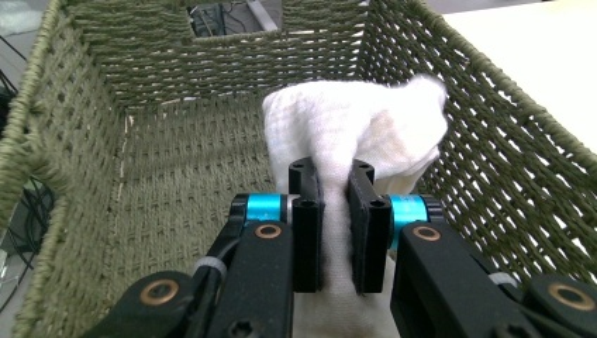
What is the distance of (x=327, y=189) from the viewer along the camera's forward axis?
0.332 ft

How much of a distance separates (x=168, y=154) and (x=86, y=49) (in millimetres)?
101

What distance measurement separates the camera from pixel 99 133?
234 millimetres

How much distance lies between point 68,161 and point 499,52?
0.486 m

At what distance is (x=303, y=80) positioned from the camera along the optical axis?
0.331 metres

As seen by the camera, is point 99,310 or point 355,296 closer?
point 355,296

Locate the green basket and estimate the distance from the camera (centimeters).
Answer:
[90, 106], 22.6 centimeters

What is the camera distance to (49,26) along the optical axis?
0.629 ft

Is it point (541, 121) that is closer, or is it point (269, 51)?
point (541, 121)

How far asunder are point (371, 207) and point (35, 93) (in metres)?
0.184

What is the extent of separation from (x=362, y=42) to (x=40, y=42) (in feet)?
0.859

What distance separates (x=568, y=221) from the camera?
0.476ft

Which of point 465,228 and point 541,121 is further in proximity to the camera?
point 465,228

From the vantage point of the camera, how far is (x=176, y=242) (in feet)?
0.731

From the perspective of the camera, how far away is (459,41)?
0.189m

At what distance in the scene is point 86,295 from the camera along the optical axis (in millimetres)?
179

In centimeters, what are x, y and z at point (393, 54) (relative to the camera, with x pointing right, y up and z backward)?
(8.2, 10.0, -26.4)

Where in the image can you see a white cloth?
[359,127]

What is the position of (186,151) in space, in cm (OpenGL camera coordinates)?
(-10.1, 1.6, -27.6)
